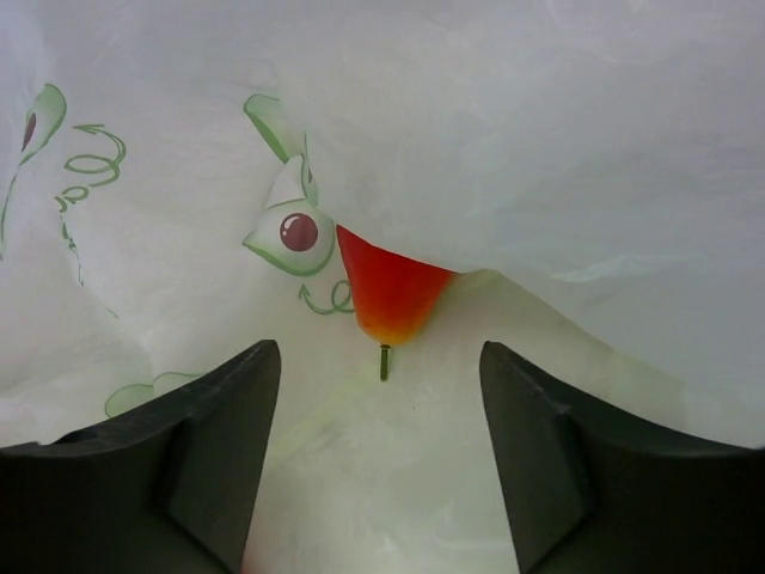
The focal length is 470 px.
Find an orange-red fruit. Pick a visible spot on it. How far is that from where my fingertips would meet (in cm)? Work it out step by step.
Where the fingertips would meet: at (378, 351), depth ~ 14.9 cm
Orange-red fruit: at (397, 289), depth ~ 23.4 cm
Forward = object depth - fingertip depth = 23.4 - 14.9 = 8.5 cm
Right of the fingertips ~ 0.9 cm
Down from the fingertips ~ -1.8 cm
Straight-line distance = sqrt(forward**2 + right**2 + down**2) = sqrt(8.5**2 + 0.9**2 + (-1.8)**2) = 8.7 cm
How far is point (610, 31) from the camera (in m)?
0.24
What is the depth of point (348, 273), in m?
0.25
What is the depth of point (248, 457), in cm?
11.8
